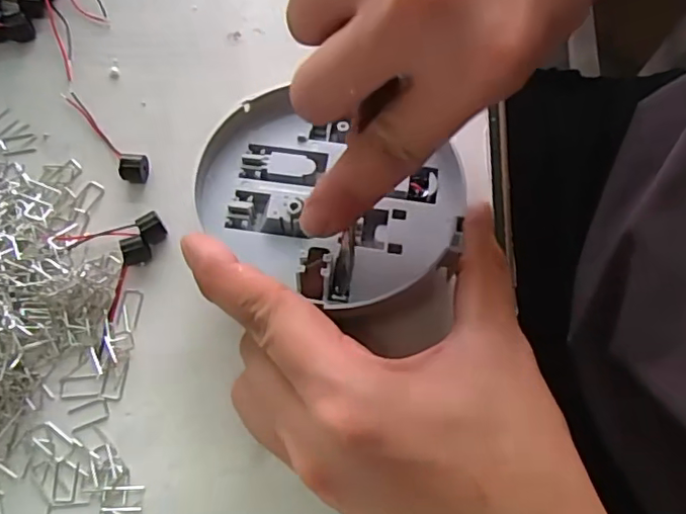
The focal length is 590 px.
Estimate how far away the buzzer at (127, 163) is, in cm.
26.5
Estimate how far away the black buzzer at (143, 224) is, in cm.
25.1
